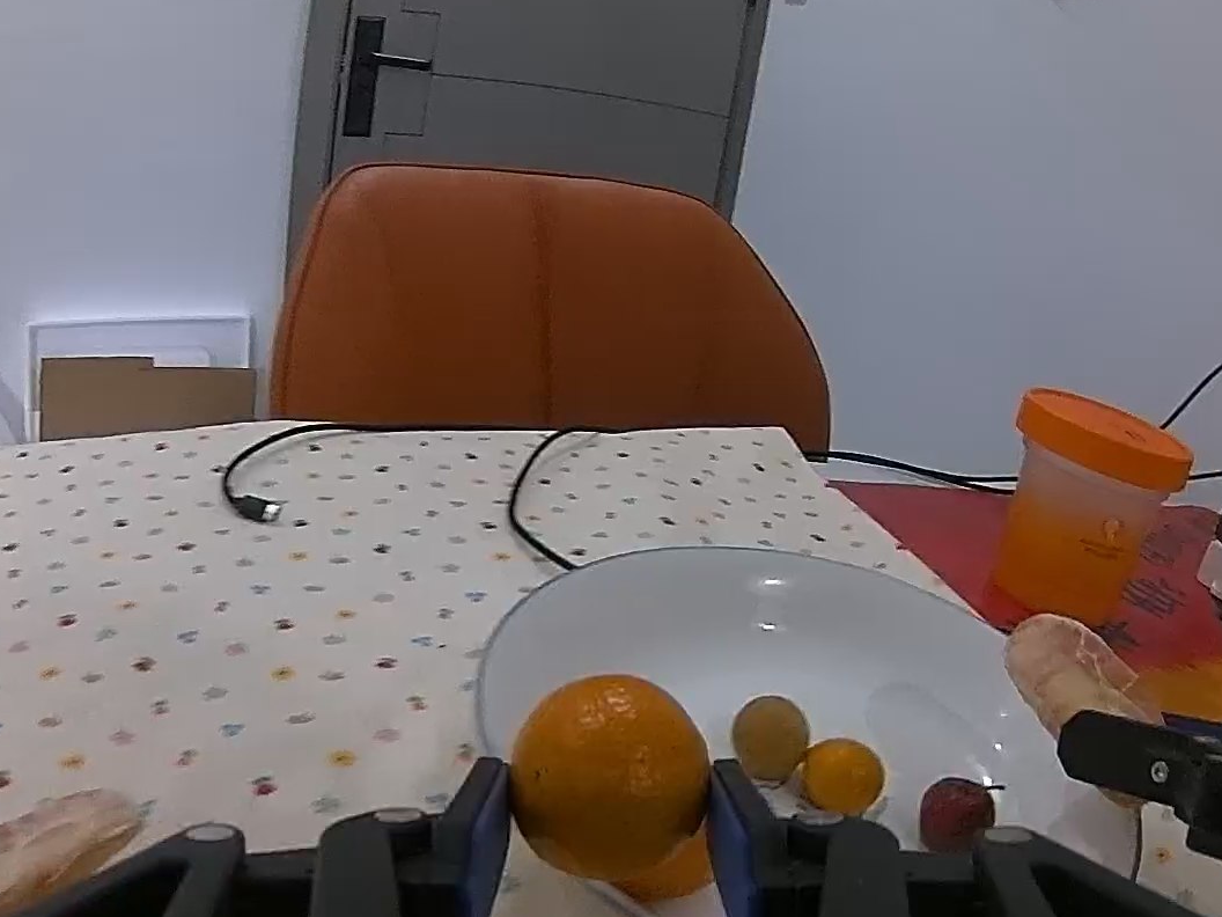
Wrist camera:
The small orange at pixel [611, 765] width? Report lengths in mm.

I'd say 33 mm.

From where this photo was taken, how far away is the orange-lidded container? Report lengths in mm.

It's 366 mm away.

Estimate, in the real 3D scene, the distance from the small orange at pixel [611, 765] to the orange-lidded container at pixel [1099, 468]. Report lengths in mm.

339 mm

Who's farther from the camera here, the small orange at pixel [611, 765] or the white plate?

Farther: the white plate

